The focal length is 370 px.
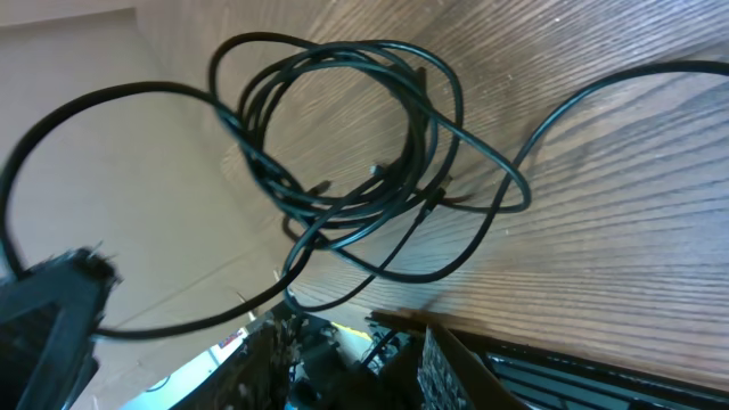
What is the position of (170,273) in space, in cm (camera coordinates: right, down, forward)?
(-43.7, 16.2, 84.0)

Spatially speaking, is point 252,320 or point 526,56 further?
point 252,320

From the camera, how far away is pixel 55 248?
744mm

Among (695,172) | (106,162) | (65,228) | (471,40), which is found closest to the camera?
(695,172)

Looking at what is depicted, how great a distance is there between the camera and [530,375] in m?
0.339

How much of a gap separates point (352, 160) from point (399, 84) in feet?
0.775

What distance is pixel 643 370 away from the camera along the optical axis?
0.880ft

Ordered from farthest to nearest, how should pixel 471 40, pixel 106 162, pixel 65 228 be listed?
pixel 106 162 > pixel 65 228 > pixel 471 40

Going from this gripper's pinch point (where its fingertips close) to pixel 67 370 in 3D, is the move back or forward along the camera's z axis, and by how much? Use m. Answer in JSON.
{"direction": "forward", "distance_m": 0.038}

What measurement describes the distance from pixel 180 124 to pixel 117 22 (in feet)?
0.853

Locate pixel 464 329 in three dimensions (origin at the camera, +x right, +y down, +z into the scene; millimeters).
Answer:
(118, 146, 424)

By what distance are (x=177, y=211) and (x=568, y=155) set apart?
84.9 cm

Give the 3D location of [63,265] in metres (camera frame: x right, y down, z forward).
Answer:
(-0.105, 0.022, 0.128)

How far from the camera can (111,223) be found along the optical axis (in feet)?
2.617

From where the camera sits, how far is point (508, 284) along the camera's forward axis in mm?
332

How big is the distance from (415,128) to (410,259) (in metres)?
0.268

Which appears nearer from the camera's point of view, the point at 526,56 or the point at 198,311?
the point at 526,56

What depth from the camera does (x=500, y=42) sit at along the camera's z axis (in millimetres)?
232

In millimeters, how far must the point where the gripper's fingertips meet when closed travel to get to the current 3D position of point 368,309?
536

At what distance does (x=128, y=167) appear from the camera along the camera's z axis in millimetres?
831

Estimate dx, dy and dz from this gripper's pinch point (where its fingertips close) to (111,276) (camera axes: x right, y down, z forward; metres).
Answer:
(-0.093, -0.008, 0.042)

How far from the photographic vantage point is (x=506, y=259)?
31.9 centimetres

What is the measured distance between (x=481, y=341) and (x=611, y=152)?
0.256 metres

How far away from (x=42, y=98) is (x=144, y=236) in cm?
34.9

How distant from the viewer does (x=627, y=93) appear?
19.4cm

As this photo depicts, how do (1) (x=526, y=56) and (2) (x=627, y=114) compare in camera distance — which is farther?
(1) (x=526, y=56)

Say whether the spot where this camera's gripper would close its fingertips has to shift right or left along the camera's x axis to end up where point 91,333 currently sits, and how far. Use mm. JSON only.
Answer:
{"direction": "left", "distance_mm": 100}
